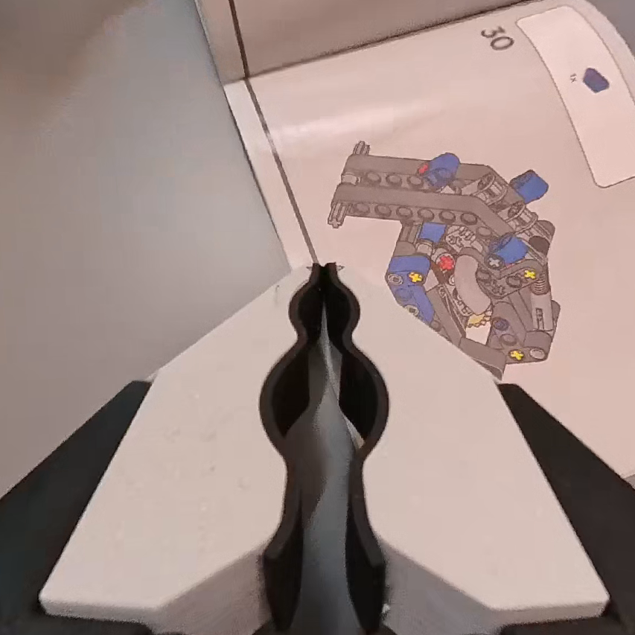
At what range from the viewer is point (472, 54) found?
169 millimetres

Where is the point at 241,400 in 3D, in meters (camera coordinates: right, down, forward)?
(-0.012, 0.013, 0.091)

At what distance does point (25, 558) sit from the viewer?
0.224 ft

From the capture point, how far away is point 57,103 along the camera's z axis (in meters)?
0.168

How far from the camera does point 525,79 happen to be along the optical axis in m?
0.168

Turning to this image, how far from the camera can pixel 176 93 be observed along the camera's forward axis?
169 mm

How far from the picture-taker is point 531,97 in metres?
0.167

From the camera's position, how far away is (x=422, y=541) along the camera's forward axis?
0.230 ft

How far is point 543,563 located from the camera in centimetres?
6.7

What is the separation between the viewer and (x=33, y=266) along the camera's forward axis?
0.513 feet
